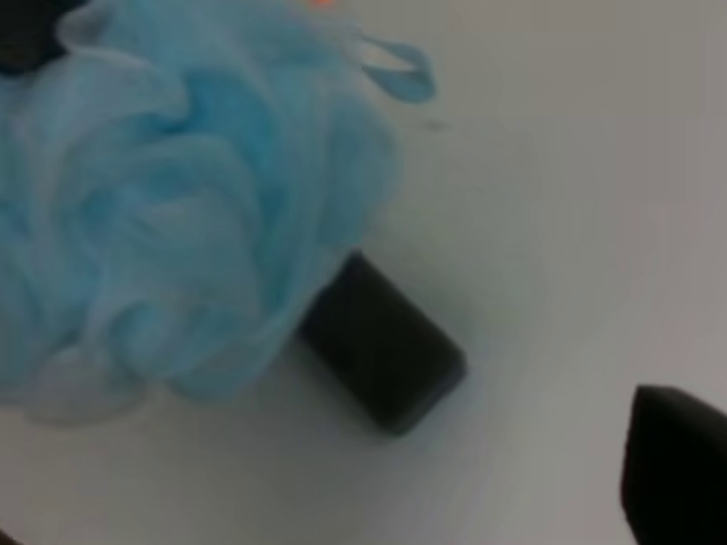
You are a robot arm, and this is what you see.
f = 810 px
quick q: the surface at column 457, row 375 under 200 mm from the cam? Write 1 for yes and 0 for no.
0
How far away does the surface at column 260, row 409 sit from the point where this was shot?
430 mm.
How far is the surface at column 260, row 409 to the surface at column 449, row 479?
108 mm.
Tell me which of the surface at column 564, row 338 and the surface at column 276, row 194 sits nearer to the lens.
The surface at column 276, row 194.
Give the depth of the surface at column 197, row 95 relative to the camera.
202 mm.
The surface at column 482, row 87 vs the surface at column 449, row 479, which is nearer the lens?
The surface at column 449, row 479.
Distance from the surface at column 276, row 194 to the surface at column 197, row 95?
31 mm.
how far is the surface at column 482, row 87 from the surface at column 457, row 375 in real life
176 mm.
